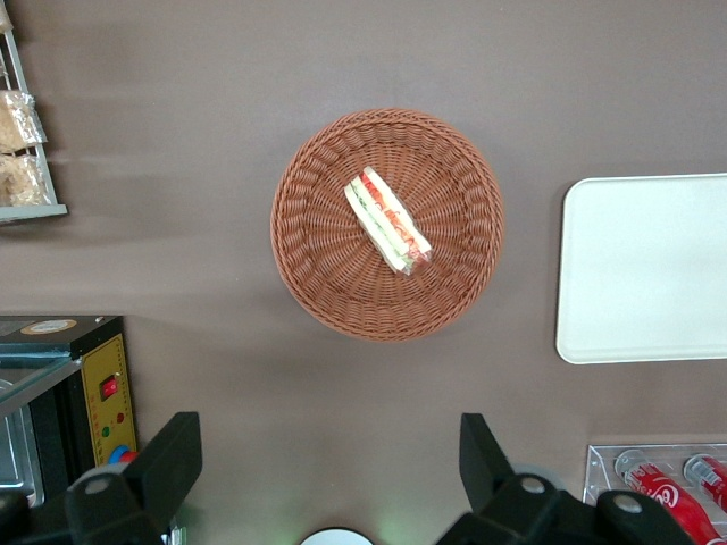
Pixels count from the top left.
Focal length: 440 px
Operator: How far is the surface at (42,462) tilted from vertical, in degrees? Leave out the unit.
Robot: 86
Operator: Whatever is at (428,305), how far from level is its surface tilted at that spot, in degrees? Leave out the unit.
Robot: 48
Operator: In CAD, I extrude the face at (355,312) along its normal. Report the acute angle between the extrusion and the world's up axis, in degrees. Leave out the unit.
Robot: 51
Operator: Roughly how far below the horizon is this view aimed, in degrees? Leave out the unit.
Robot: 79
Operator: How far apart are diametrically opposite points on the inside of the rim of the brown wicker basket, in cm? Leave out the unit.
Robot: 27.4
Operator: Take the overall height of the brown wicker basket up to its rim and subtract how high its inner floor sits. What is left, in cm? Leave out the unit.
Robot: 4.6
